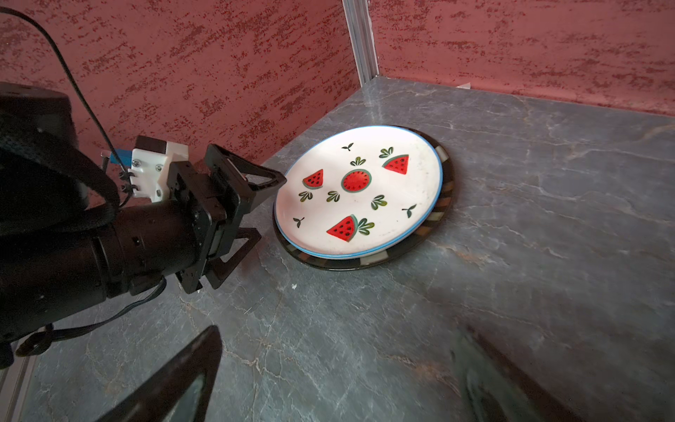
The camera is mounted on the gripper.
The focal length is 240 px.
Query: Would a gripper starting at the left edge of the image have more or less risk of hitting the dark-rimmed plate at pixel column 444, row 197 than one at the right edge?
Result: less
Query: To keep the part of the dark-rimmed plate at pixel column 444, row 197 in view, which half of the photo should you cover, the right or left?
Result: left
